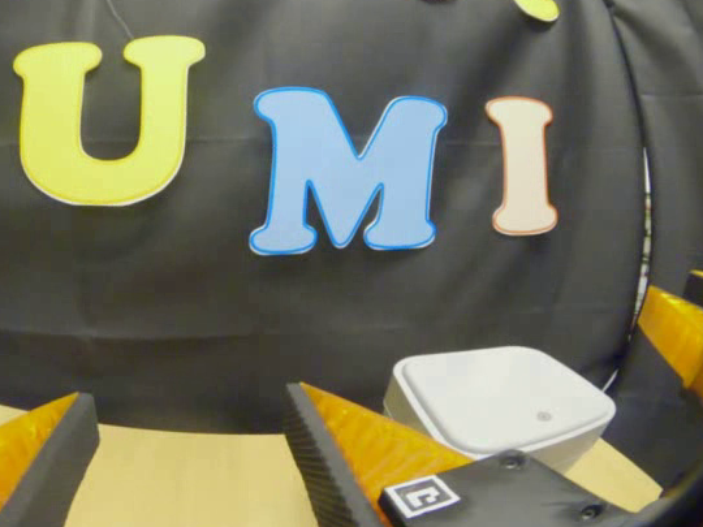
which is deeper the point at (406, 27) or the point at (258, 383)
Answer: the point at (258, 383)
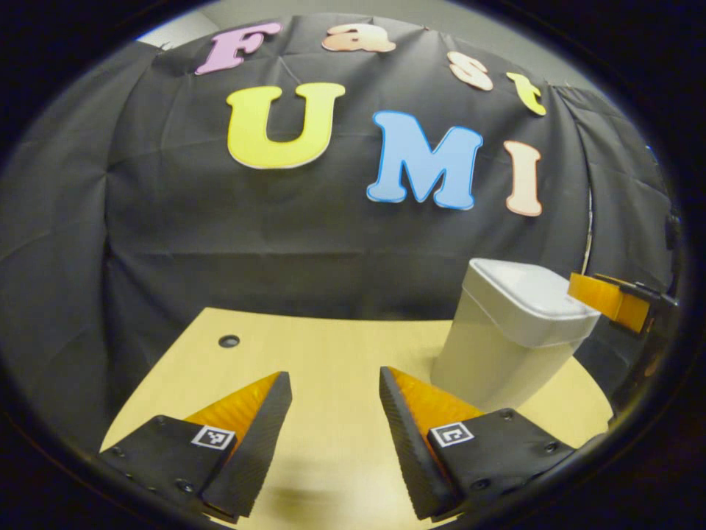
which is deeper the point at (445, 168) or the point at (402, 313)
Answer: the point at (402, 313)
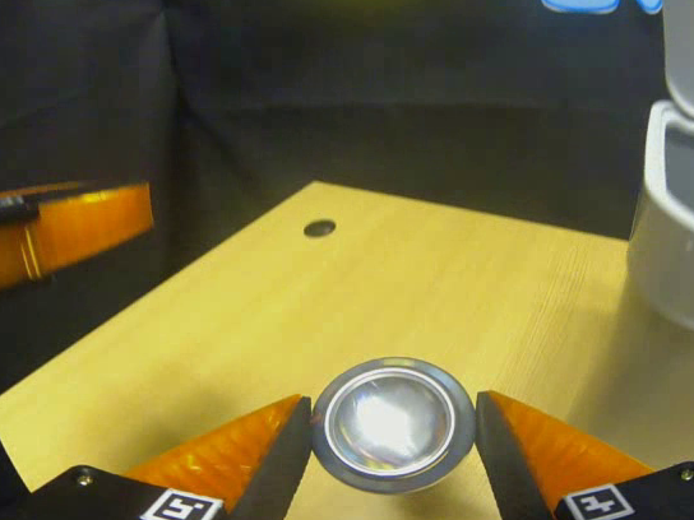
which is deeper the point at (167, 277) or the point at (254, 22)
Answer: the point at (167, 277)
